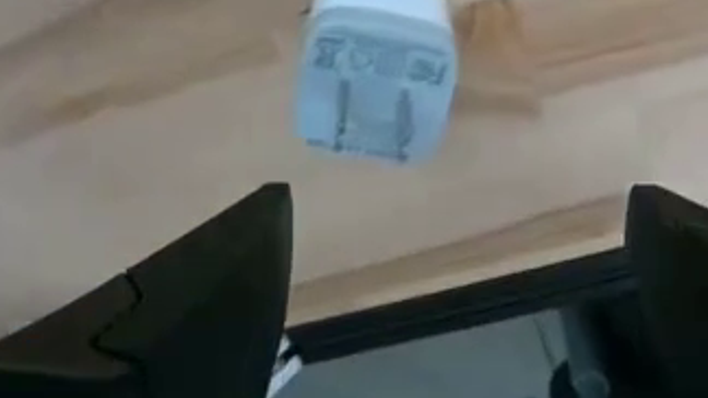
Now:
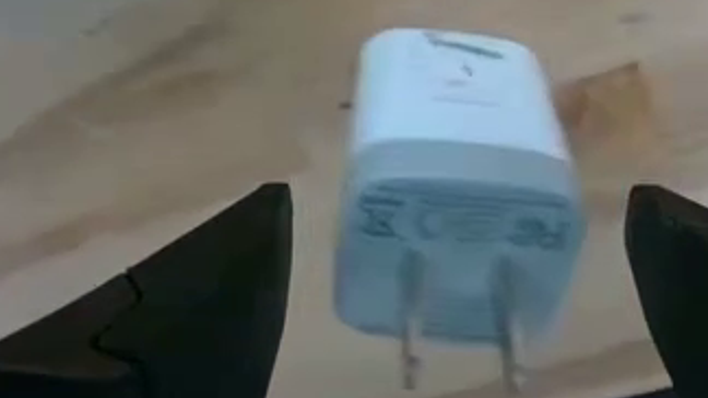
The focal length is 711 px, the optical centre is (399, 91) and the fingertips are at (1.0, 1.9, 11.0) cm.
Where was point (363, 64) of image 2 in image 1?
out of view
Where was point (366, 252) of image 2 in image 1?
[314, 80]
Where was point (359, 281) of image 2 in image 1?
[308, 104]
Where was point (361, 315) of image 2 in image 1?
[309, 132]
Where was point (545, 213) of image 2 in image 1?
[433, 58]
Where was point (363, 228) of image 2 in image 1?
[314, 61]
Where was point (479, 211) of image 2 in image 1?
[390, 53]
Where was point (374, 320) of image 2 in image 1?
[318, 136]
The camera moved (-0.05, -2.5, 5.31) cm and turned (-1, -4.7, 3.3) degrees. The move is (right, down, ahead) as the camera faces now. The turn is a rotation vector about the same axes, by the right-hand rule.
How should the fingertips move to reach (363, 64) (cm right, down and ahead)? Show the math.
In image 1: out of view, so can't triangulate
Depth by eye: about 11.3 cm
Right of the camera = (x - centre x) * depth / focal length = (363 - 399) * 11.3 / 711 = -0.6 cm
Down from the camera = (y - centre y) * depth / focal length = (64 - 91) * 11.3 / 711 = -0.4 cm
From the fingertips = (right, down, depth) - fingertips = (-0.6, -0.4, 11.3) - (1.0, 1.9, 11.0) = (-1.6, -2.3, 0.3) cm
Between the fingers? no
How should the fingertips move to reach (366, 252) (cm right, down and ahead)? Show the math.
In image 1: (314, 80)
Lens distortion: small
Without the rotation = (314, 80) rotated by (1, 4.7, -3.3) degrees = (372, 71)
Shift in y = 71 - 252 = -181 px
Pixels from centre = 71 - 91 = -20 px
Depth = (focal length * move down - pixels from centre * move ahead) / shift = (711 * (-2.5) - (-20) * 5.31) / (-181) = (-1777.5 - (-106.2)) / (-181) = -1671.3 / (-181) = 9.2 cm
Right of the camera = (x - centre x) * depth / focal length = (366 - 399) * 9.2 / 711 = -0.4 cm
Down from the camera = (y - centre y) * depth / focal length = (252 - 91) * 9.2 / 711 = 2.1 cm
From the fingertips = (right, down, depth) - fingertips = (-0.4, 2.1, 9.2) - (1.0, 1.9, 11.0) = (-1.4, 0.2, -1.8) cm
Between the fingers? yes
